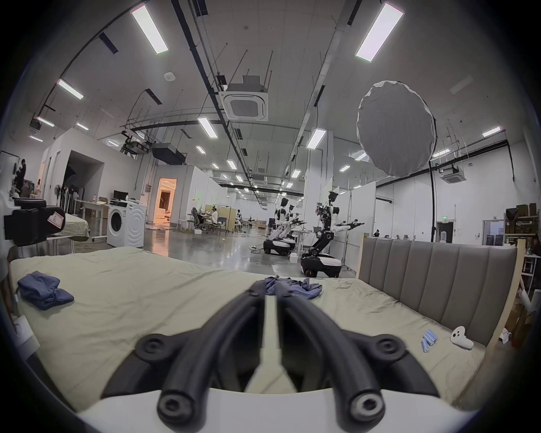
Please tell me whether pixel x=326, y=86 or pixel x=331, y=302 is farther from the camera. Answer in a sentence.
That would be pixel x=326, y=86.
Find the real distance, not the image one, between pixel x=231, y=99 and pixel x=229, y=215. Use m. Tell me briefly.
Approximately 5.06 m.
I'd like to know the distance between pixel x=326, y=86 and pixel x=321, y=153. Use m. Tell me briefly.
Somewhere around 3.06 m.
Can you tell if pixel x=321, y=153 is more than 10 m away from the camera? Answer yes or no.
no
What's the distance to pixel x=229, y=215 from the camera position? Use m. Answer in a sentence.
Pixel x=229, y=215 sits about 7.03 m away.
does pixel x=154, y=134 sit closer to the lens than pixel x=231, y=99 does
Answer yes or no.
no
